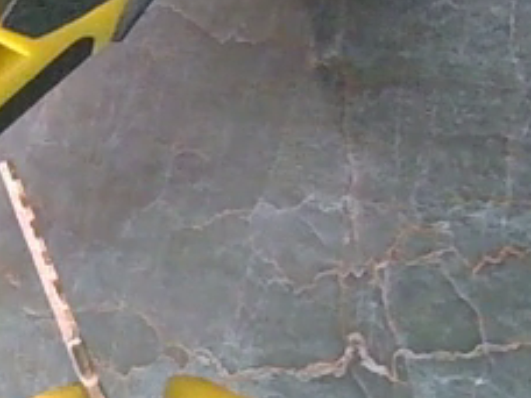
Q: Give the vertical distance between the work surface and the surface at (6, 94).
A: 7.8 centimeters
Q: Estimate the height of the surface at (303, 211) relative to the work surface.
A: 0.0 centimeters
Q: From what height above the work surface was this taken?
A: 12.9 centimeters
